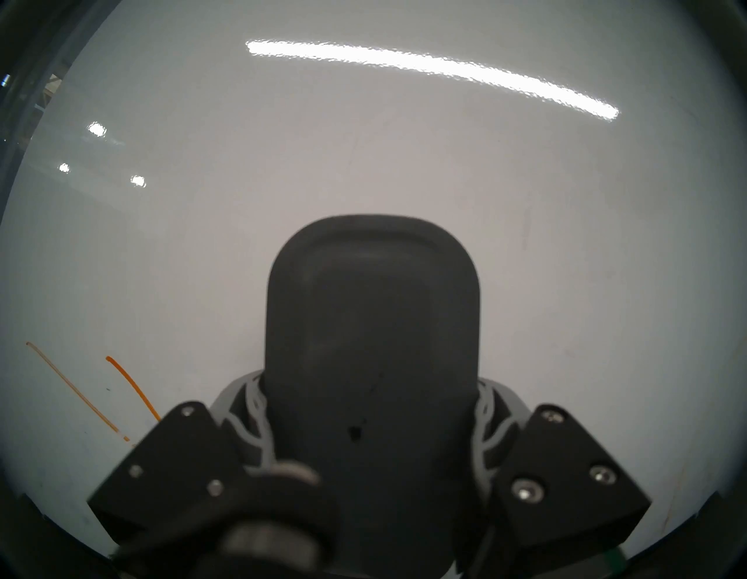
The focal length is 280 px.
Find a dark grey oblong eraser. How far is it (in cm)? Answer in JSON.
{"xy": [371, 324], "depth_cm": 9.6}
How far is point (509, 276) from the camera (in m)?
0.219
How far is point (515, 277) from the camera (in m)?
0.219
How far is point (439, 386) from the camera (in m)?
0.097
